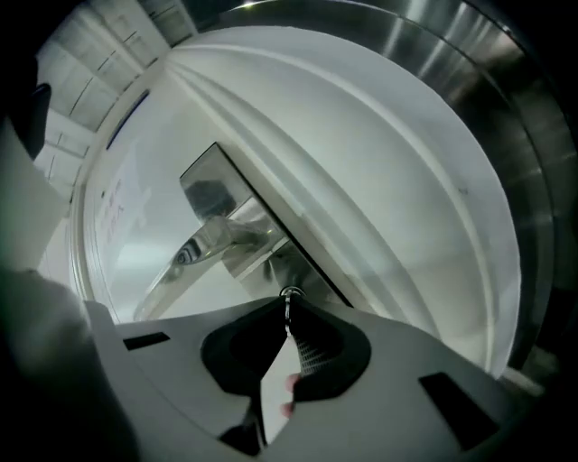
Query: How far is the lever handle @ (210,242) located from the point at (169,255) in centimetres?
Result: 13.9 cm.
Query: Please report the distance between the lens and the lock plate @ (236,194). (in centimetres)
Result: 13.0 cm.
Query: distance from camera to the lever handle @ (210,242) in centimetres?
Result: 7.2 cm.
